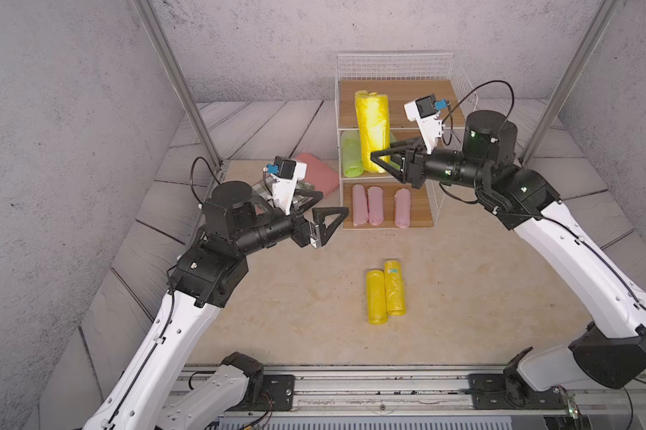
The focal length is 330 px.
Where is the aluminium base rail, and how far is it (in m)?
(422, 393), 0.758 m
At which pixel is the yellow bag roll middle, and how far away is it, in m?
(376, 295), 0.856 m
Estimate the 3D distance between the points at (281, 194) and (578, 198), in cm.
92.6
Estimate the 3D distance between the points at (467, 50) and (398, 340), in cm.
83.1
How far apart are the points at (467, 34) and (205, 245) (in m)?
0.87
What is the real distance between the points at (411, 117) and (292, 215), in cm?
25.1
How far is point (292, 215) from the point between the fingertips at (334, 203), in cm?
10.8
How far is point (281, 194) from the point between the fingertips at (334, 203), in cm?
11.6
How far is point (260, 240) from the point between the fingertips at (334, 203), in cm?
15.9
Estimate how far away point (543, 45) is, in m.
0.94
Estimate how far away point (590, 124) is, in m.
0.94
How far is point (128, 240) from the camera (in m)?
0.79
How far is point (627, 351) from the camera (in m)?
0.39
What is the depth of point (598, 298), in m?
0.42
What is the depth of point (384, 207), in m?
1.05
